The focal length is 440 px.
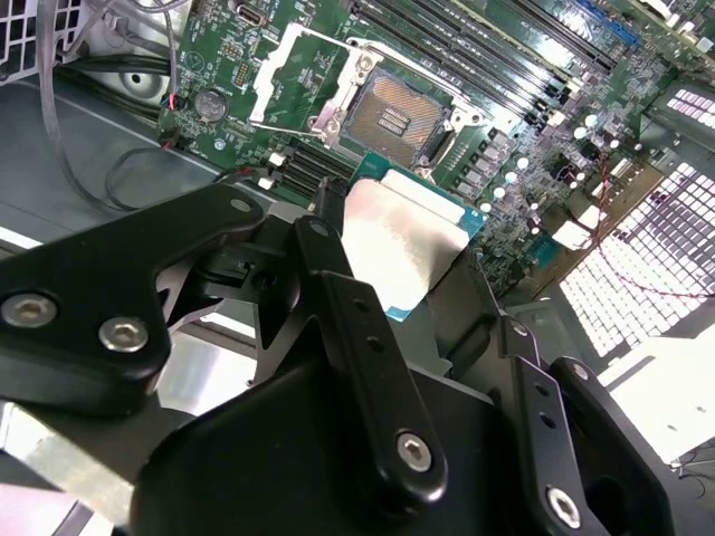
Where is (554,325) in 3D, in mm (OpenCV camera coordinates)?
(136, 41, 303)

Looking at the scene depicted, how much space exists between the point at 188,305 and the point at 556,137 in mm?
285

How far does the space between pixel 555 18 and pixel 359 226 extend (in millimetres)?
213

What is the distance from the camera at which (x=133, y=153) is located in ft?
0.932

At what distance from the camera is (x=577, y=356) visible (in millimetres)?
279

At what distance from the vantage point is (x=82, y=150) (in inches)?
10.32

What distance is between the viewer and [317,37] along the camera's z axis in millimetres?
273

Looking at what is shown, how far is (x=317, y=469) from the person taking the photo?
61mm

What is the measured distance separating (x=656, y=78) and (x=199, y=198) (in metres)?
0.309

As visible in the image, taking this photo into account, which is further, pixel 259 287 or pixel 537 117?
pixel 537 117

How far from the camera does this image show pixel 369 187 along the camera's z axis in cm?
14.2

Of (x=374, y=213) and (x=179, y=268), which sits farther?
(x=374, y=213)

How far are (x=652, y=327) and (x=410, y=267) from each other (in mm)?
177

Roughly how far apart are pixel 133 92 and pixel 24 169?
0.112m

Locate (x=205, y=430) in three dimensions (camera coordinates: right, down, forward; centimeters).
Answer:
(-2.0, 2.2, 5.9)

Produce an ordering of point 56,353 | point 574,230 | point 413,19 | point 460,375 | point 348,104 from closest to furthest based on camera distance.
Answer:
point 56,353, point 460,375, point 413,19, point 348,104, point 574,230

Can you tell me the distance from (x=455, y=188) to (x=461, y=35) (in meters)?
0.101

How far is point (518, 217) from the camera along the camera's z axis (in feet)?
1.114

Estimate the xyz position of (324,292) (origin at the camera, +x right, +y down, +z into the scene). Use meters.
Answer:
(-0.006, 0.005, 0.088)

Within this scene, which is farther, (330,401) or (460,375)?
(460,375)

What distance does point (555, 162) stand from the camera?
31.3cm

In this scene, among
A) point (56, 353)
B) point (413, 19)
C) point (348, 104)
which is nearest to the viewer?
point (56, 353)

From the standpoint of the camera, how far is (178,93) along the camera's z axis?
0.294m
